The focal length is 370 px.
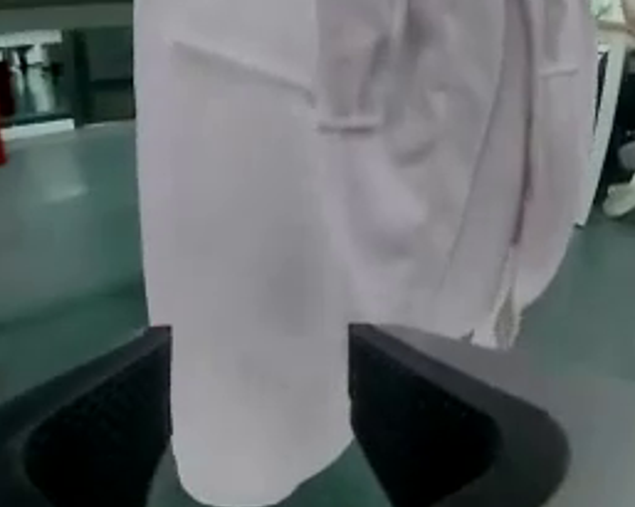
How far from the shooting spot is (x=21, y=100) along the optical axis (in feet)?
6.45

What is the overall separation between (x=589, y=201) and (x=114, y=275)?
161.2 centimetres

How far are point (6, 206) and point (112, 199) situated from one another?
439 mm

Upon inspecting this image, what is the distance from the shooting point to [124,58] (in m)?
2.21

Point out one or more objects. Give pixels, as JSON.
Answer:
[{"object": "hanging cloth", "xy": [302, 100]}]

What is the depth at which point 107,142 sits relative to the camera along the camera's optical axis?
1.93 metres

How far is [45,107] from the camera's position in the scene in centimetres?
209.5

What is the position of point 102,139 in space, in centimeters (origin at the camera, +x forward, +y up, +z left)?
(198.9, 65.1, 132.5)

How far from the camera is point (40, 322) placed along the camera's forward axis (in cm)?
69.1

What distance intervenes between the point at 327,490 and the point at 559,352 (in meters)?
0.56

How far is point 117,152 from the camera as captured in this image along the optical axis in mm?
1777

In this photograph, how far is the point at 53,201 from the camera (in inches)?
47.60

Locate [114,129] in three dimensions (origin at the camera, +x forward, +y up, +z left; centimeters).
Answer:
(220.0, 79.0, 137.6)

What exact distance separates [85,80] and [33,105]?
43.7cm

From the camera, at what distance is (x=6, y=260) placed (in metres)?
0.85
